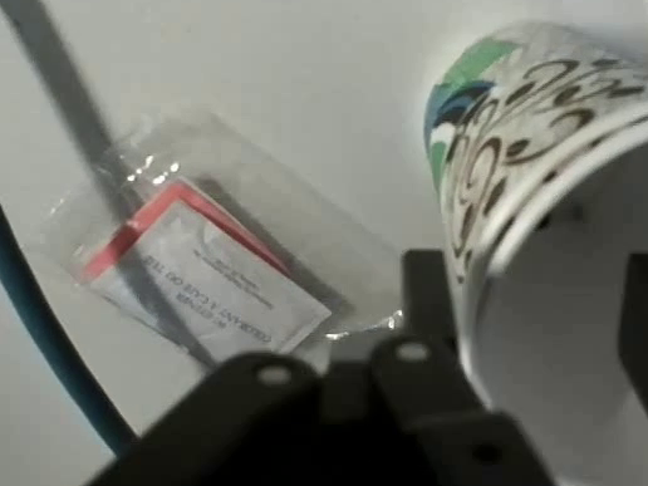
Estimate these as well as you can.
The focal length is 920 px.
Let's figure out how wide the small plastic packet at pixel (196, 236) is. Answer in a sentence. The width of the small plastic packet at pixel (196, 236) is 6.9 cm.
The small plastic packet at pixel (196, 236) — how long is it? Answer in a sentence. The overall length of the small plastic packet at pixel (196, 236) works out to 9.7 cm.
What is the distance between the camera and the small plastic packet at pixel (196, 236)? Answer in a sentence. The small plastic packet at pixel (196, 236) sits 28.2 cm from the camera.
